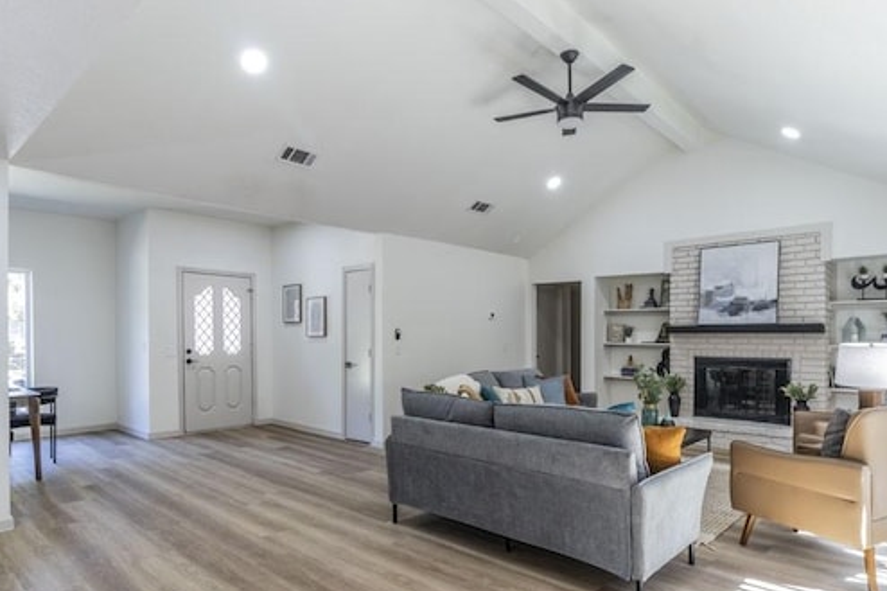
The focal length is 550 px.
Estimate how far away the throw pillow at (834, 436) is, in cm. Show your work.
Edges: (841, 409), (828, 457)
Real size: about 27.6 cm
Size in the image = sqrt((841 - 828)^2 + (457 - 409)^2) = 50 px
Depth = focal length * real size / size in the image = 550 * 27.6 / 50 = 303.6 cm
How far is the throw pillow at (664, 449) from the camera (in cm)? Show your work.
Edges: (658, 425), (658, 472)
Real size: about 25.1 cm
Size in the image = 472 - 425 = 47 px
Depth = focal length * real size / size in the image = 550 * 25.1 / 47 = 293.7 cm
